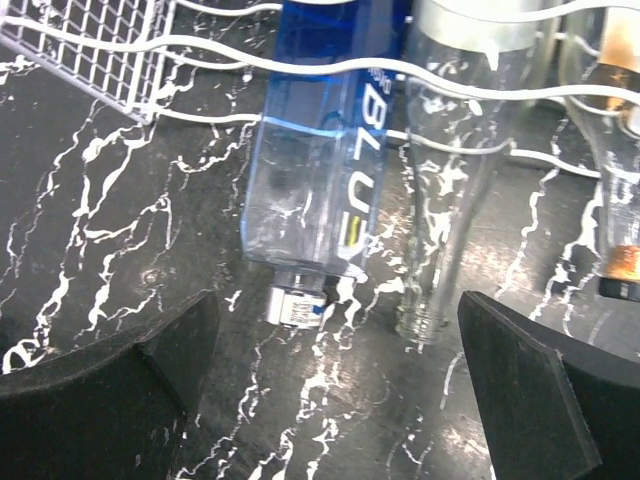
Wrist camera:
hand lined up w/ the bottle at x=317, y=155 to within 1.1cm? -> No
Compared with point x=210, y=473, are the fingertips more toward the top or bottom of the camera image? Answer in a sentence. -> The fingertips are closer to the top edge than point x=210, y=473.
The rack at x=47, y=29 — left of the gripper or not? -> Yes
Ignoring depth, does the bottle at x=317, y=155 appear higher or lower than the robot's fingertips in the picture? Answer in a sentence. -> In the picture, the bottle at x=317, y=155 appears higher than the robot's fingertips.
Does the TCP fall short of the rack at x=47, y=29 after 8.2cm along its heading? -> Yes
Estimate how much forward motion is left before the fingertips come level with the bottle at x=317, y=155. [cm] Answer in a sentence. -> The gripper's remaining advance to be level with the bottle at x=317, y=155 is 10.5cm.
